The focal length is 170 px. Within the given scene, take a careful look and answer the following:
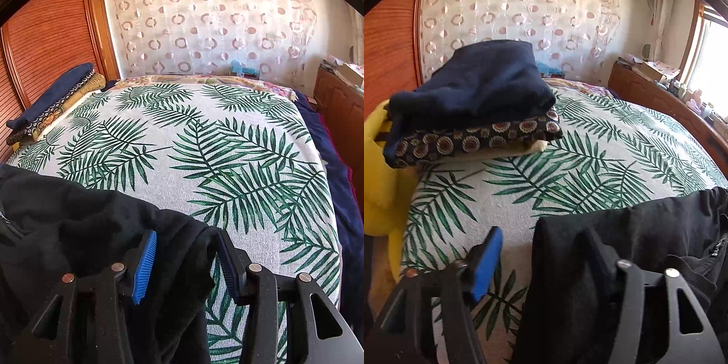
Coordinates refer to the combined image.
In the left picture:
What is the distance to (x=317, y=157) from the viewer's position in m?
0.16

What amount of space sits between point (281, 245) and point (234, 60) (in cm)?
202.3

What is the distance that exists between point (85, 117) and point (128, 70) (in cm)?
211.1

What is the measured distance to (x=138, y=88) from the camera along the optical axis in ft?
1.12

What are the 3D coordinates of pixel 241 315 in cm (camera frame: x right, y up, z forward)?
(3.9, -8.7, 8.4)

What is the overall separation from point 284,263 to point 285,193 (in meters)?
0.07

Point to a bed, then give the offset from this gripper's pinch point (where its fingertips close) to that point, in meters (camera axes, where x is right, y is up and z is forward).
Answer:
(244, 145), offset (0.064, 0.083, 0.053)

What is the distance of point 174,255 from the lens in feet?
0.33

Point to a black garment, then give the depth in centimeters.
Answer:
[81, 213], 12.6 centimeters

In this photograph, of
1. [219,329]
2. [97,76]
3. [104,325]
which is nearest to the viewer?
[104,325]

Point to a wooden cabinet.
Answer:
[361, 121]

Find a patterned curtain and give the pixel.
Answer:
[210,39]

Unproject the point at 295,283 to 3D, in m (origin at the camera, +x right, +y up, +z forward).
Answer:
(0.052, -0.046, 0.057)

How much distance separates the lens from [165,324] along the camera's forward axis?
7.8cm

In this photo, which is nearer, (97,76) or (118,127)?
(118,127)

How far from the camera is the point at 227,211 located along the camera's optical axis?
13.2 centimetres

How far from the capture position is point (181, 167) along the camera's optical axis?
16.5cm

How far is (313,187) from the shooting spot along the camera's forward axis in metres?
0.14

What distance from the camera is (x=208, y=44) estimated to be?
4.703ft

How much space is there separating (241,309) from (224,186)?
0.330 ft

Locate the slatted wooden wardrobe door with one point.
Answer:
(39, 48)

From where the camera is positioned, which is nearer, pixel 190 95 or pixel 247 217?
pixel 247 217
